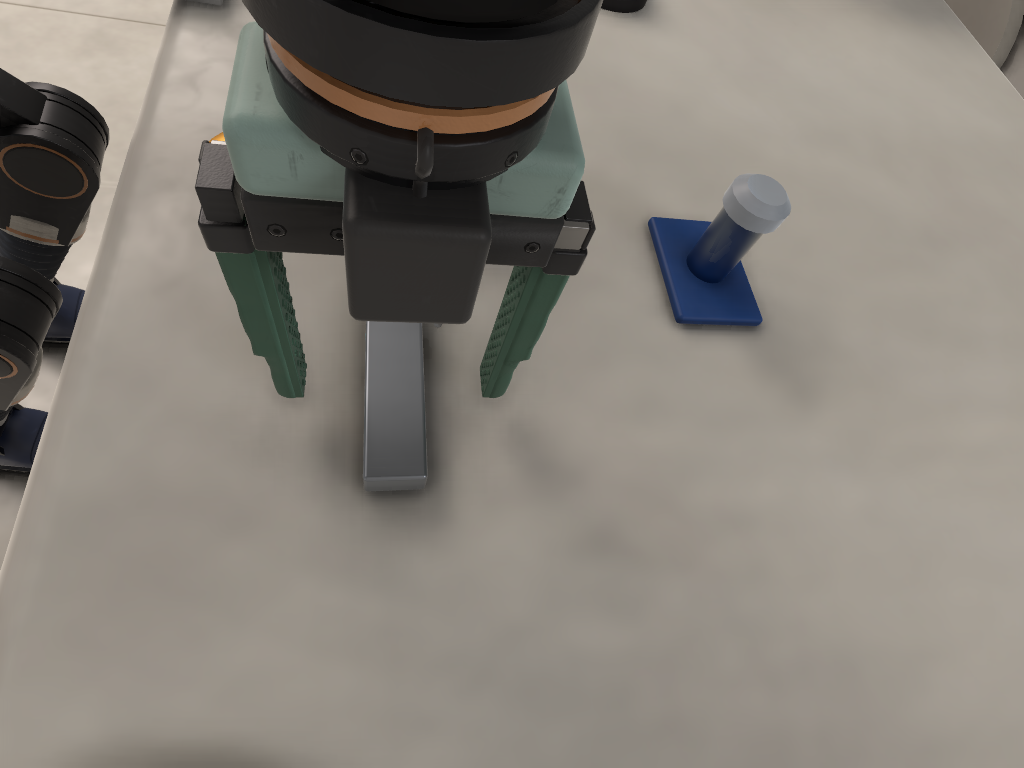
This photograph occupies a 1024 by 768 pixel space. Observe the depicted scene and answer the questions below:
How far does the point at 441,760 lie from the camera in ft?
0.69

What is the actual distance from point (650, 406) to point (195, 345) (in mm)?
237

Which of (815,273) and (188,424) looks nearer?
(188,424)

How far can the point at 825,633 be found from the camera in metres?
0.27

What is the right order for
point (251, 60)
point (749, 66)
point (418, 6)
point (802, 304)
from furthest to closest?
1. point (749, 66)
2. point (802, 304)
3. point (251, 60)
4. point (418, 6)

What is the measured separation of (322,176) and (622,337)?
22.9 centimetres

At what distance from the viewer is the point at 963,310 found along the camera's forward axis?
0.41 meters

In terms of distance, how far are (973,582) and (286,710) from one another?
0.35 metres

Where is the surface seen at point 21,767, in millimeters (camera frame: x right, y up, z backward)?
(-165, -129, -184)

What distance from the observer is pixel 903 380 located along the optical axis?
0.36 m

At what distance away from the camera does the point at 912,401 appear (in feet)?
1.15

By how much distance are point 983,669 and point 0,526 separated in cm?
121.8

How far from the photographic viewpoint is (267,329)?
0.633ft

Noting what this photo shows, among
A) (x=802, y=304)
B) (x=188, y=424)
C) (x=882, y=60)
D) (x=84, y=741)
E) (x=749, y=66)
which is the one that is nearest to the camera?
(x=84, y=741)

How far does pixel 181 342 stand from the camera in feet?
0.87

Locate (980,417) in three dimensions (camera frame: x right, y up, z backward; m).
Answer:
(0.306, -0.022, -0.357)

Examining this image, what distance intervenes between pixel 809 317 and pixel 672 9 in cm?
35.5

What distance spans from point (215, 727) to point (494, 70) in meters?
0.23

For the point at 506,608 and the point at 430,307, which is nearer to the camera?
the point at 430,307

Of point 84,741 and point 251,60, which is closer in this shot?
point 251,60

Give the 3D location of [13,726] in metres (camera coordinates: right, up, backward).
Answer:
(-0.172, -0.118, -0.188)

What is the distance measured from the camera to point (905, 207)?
452mm

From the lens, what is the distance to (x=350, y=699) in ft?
0.70
